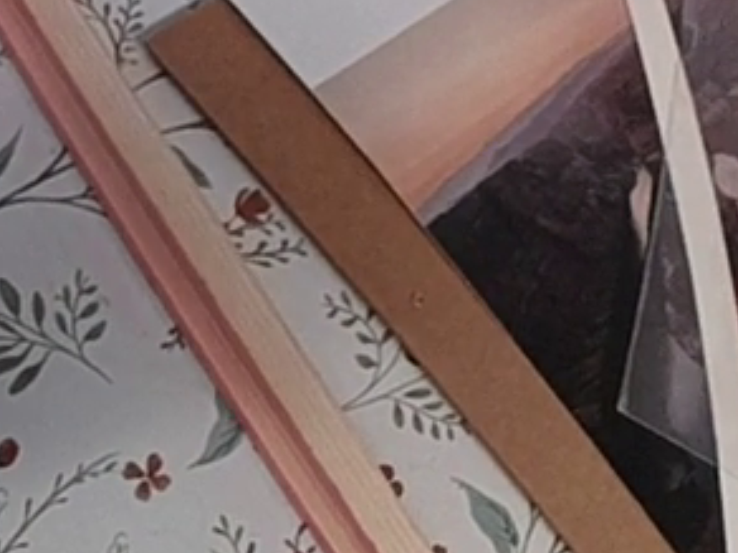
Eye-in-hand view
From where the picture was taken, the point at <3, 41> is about 23.8 centimetres away.
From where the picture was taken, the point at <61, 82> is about 23.3 centimetres away.
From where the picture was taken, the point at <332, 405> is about 24.9 centimetres away.
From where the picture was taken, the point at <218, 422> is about 23.5 centimetres away.
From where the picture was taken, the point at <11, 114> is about 23.6 centimetres away.
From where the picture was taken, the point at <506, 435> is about 27.1 centimetres away.
